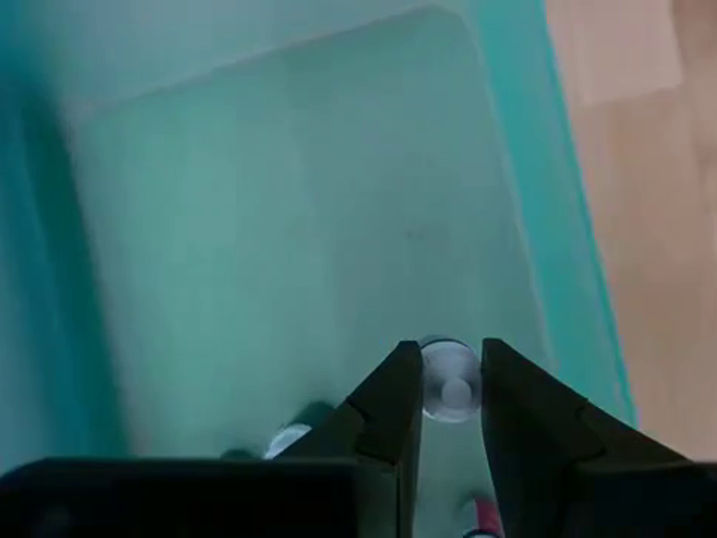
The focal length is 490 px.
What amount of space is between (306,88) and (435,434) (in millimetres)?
139

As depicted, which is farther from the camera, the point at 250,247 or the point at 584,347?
the point at 250,247

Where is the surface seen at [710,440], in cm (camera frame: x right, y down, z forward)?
(12.6, 6.1, 16.0)

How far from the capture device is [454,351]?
0.101 metres

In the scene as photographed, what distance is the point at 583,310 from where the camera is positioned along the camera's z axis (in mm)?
168

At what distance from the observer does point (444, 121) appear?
17.6cm

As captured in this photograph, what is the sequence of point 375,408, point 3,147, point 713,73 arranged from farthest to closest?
point 3,147, point 713,73, point 375,408

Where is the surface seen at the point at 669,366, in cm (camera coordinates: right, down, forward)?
(11.2, 3.5, 16.2)

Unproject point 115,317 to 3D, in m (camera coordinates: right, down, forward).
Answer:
(-0.096, 0.019, 0.202)

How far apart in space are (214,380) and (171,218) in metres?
0.066

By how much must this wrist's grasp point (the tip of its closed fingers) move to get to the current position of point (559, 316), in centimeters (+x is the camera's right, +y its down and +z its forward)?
(5.2, -0.3, 6.2)

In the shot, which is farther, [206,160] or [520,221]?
[206,160]

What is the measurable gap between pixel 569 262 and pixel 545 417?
0.383 feet

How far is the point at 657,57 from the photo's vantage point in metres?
0.161

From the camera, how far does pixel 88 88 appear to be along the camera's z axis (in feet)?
0.645

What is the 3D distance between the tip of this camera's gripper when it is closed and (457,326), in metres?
0.071

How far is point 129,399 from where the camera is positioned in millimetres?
202

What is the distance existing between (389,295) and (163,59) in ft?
0.406

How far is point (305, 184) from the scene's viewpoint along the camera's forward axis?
0.613ft

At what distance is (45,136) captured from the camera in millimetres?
197

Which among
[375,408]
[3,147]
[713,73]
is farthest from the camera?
[3,147]

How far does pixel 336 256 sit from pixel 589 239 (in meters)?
0.093

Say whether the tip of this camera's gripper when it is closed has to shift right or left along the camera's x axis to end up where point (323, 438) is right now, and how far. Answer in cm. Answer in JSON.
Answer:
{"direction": "left", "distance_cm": 2.6}

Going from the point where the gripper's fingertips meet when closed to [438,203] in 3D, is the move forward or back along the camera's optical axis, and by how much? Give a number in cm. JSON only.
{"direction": "forward", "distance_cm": 7.0}

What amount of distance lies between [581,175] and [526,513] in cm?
13.1

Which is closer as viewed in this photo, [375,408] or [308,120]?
[375,408]

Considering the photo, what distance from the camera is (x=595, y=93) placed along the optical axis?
0.543ft
